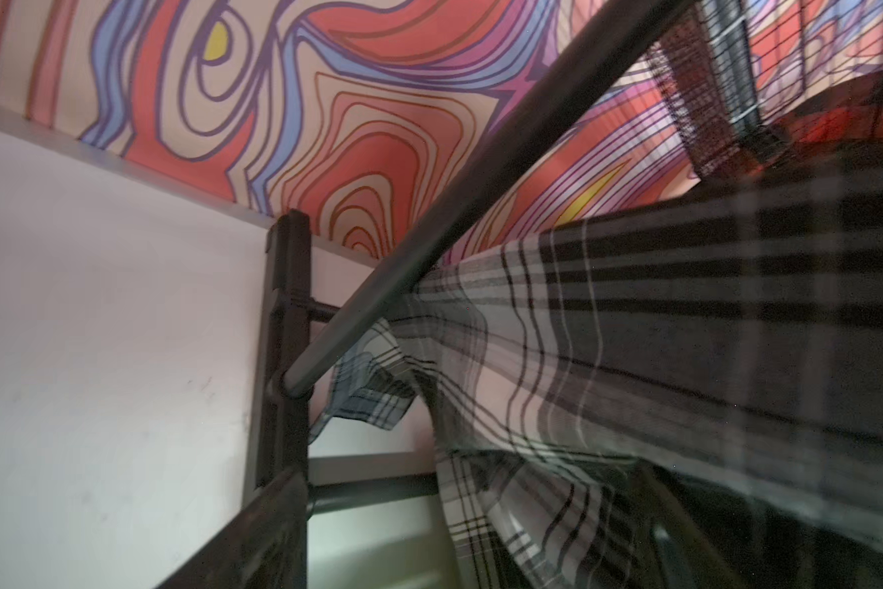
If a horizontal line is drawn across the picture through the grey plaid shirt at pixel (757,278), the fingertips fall below it.
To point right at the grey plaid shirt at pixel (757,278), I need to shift 5.7 cm to the right and 6.2 cm up.
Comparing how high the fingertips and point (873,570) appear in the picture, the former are higher.
